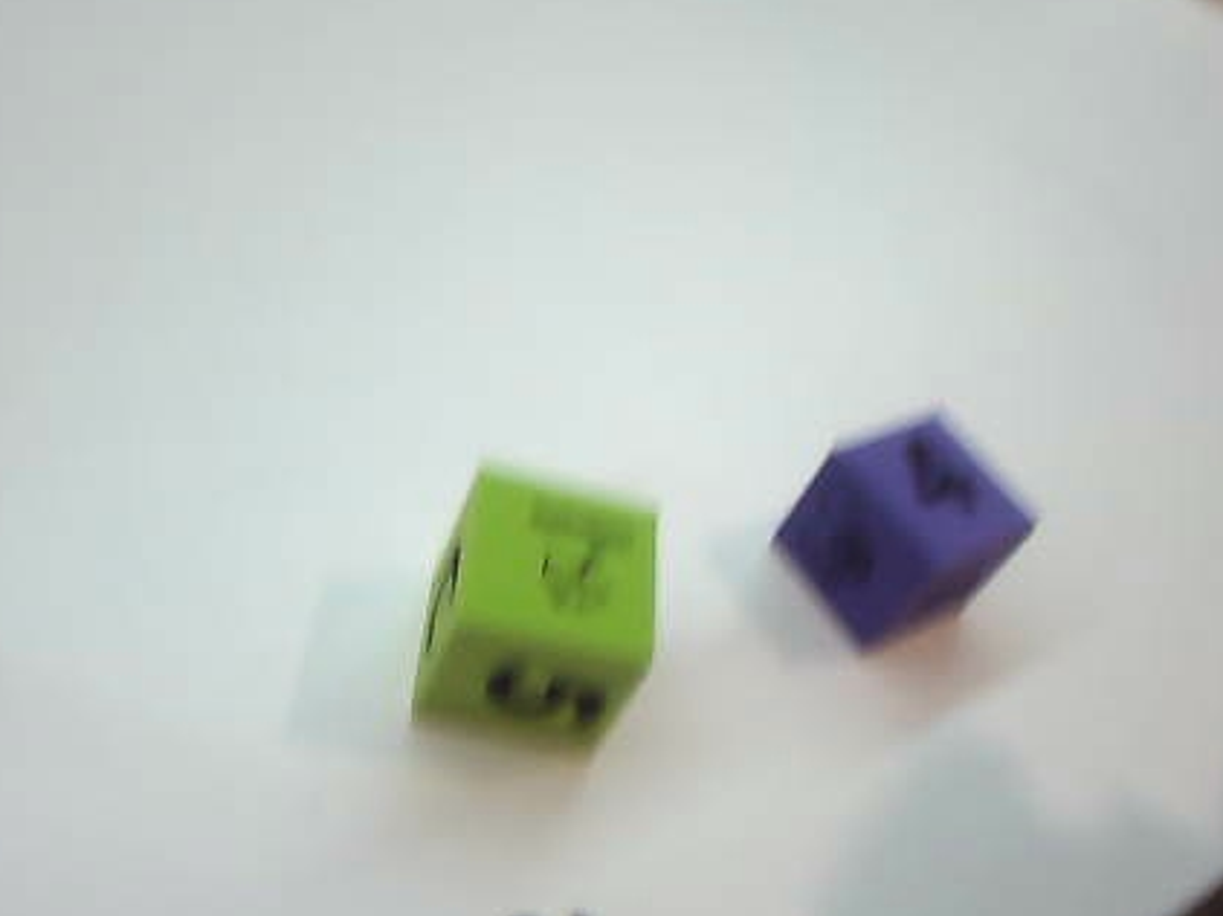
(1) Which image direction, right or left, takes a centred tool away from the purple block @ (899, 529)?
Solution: left
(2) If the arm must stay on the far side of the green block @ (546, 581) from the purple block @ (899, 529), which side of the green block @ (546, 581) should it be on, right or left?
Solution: left
